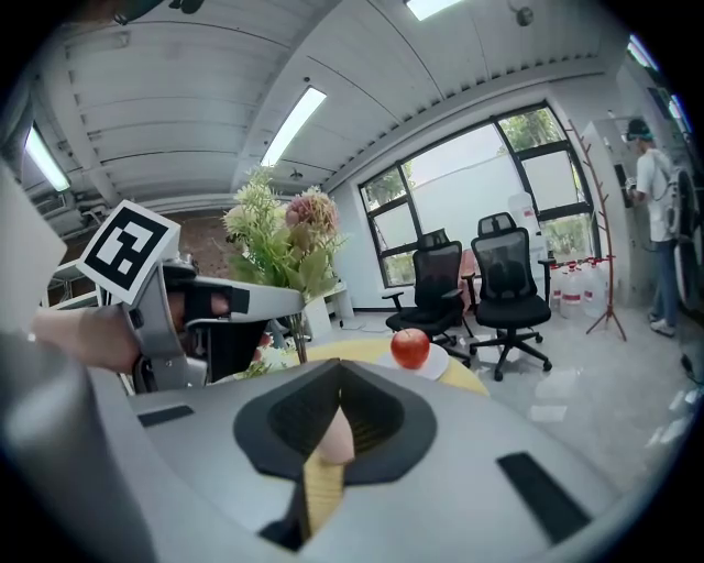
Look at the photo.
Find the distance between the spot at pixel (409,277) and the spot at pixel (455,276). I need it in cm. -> It's about 174.0 cm.
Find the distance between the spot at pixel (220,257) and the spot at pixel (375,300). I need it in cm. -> It's about 285.6 cm.
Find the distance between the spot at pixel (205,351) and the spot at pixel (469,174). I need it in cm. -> It's about 308.1 cm.
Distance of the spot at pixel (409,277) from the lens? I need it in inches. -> Roughly 115.3 in from the viewpoint.
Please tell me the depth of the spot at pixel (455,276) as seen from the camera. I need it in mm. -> 1214 mm from the camera.
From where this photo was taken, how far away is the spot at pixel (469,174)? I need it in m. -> The spot at pixel (469,174) sits about 1.852 m away.
